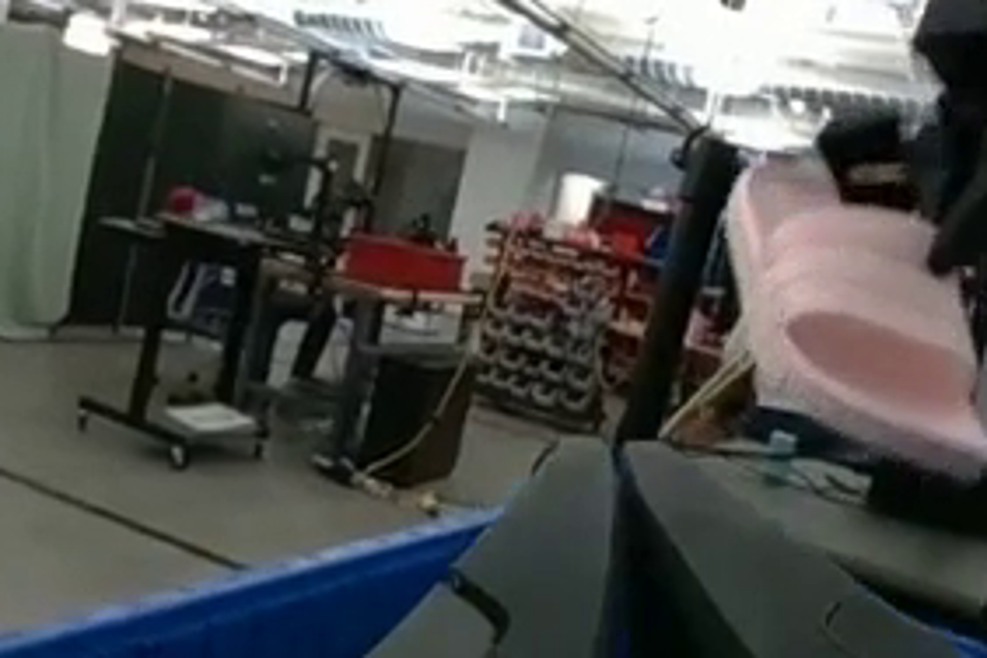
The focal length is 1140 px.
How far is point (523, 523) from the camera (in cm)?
8.4
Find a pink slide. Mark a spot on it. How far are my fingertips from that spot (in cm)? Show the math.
Where the fingertips would meet: at (619, 488), depth ≈ 11.0 cm
Pink slide: at (859, 327), depth ≈ 49.1 cm
Forward = object depth - fingertip depth = 49.1 - 11.0 = 38.1 cm
Right of the fingertips ≈ 13.9 cm
Down from the fingertips ≈ -0.3 cm
Total distance = sqrt(forward^2 + right^2 + down^2) = sqrt(38.1^2 + 13.9^2 + (-0.3)^2) = 40.6 cm
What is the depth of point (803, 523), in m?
1.220
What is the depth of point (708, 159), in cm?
122.9
